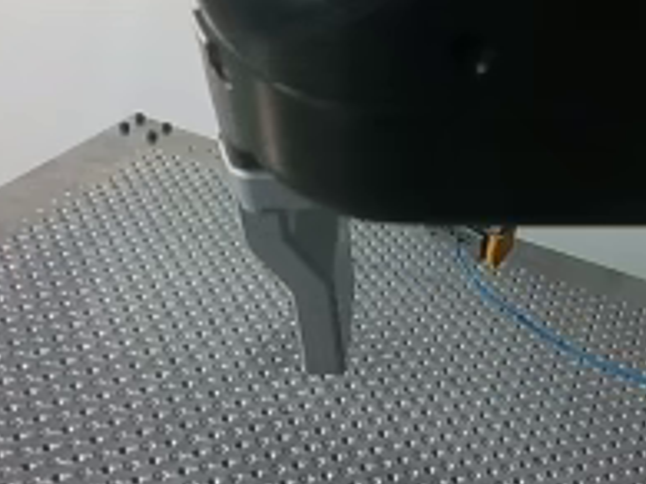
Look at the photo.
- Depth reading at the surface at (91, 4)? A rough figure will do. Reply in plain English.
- The depth is 161 cm.
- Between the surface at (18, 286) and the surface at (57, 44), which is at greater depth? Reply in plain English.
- The surface at (57, 44) is deeper.
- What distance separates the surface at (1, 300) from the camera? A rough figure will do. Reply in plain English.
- Its depth is about 77 cm.
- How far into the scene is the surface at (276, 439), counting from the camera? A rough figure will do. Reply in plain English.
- It's 68 cm away.
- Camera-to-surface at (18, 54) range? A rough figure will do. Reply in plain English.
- 170 cm.
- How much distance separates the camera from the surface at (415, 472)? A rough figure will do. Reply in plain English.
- Approximately 67 cm.
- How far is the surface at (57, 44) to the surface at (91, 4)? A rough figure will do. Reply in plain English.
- 10 cm or so.
